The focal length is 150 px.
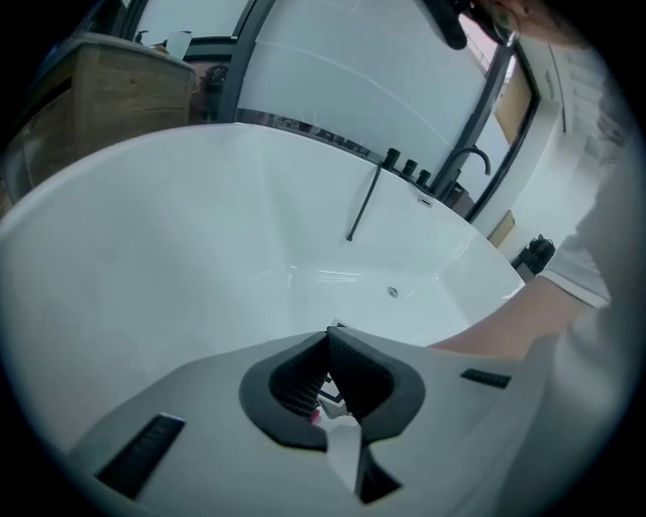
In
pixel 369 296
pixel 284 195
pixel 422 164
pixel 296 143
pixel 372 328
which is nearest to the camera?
pixel 296 143

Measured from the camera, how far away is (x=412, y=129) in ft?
2.430

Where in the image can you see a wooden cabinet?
(111, 85)

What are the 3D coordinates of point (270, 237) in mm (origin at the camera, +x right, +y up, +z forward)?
(-167, 69, 449)

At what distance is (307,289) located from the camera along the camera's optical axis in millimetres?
541

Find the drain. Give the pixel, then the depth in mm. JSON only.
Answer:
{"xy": [394, 292], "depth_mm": 677}

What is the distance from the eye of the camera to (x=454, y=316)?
72.2 cm

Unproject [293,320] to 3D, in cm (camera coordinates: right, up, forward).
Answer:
(-9.9, -19.1, 45.8)

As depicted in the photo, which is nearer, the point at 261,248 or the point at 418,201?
the point at 261,248

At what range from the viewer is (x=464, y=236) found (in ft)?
2.432

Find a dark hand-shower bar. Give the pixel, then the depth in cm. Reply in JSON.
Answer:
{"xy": [364, 202], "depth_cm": 48.9}

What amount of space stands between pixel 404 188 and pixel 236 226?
1.862 feet

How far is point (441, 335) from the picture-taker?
2.009 feet

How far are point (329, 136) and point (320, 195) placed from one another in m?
0.596

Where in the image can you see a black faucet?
[487,162]

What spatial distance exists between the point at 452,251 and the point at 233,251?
1.120 m

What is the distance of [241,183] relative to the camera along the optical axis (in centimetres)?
36.7

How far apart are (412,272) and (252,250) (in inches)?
31.23

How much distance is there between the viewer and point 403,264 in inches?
28.70

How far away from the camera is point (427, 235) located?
65.7 cm

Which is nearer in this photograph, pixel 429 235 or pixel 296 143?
pixel 296 143
